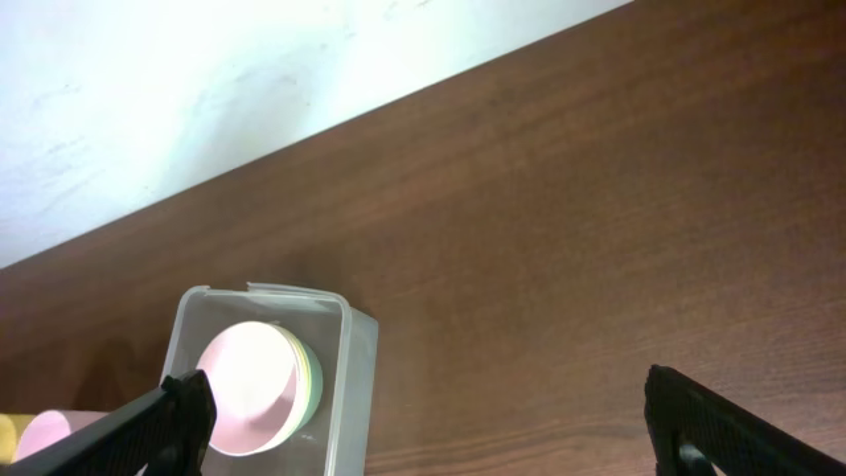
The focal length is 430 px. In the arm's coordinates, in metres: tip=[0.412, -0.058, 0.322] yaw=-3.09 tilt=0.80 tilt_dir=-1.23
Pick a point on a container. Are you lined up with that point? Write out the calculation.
Container: at (333, 429)
Spot straight below the gripper: (524, 387)
Error right in the picture ~ -0.151 m
Error up in the picture ~ -0.033 m
Picture right, in the arm's axes = (cos(yaw), sin(yaw)) = (cos(-3.09), sin(-3.09)) = (-0.999, -0.052)
Picture up, in the arm's axes = (-sin(yaw), cos(yaw)) = (0.052, -0.999)
Move = error right * picture right + error up * picture up = -0.151 * (-0.999, -0.052) + (-0.033) * (0.052, -0.999) = (0.149, 0.041) m
New position = tip + move = (0.412, -0.058) + (0.149, 0.041) = (0.561, -0.017) m
Distance to move = sqrt(0.149**2 + 0.041**2) = 0.155 m
Lined up (within 0.02 m)? 0.155 >= 0.02, so no
